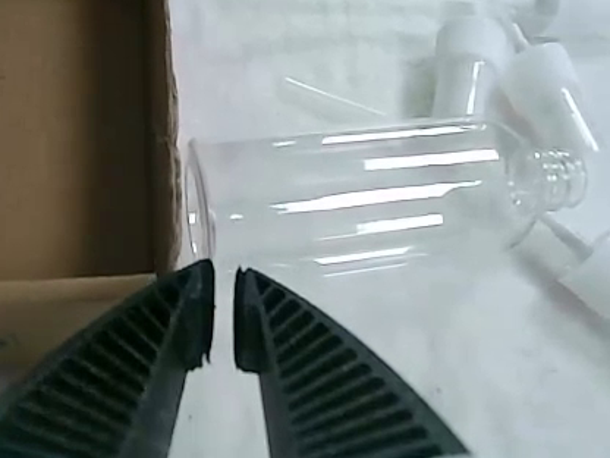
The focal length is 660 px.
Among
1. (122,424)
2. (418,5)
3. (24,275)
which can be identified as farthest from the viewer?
(418,5)

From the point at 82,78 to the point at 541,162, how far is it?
15.3 cm

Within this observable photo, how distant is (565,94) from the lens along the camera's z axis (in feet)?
0.75

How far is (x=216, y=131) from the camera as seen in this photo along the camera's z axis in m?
0.21

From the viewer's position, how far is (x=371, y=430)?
9.3 cm

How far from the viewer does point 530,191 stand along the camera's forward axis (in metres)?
0.22

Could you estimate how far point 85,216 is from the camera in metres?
0.19

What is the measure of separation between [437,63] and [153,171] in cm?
11.2

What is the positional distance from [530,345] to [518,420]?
22 mm

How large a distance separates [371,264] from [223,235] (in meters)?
0.05

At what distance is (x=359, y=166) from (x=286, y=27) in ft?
0.20

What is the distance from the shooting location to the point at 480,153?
0.738 ft

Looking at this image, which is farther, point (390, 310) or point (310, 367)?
point (390, 310)

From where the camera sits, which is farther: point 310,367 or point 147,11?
point 147,11

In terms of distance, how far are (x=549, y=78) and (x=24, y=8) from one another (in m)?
0.18

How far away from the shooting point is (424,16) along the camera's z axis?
249 mm

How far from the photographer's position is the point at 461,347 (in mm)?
198

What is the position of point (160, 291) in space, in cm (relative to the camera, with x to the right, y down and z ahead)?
(-2.7, 1.2, 12.3)

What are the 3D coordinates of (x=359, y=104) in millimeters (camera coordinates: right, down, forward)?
(19, -43, 226)

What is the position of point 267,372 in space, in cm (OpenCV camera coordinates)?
(-0.6, 2.3, 10.9)

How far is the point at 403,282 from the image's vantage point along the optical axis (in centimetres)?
20.3

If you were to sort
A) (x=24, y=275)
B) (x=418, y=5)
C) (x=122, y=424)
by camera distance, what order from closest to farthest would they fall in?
(x=122, y=424) < (x=24, y=275) < (x=418, y=5)
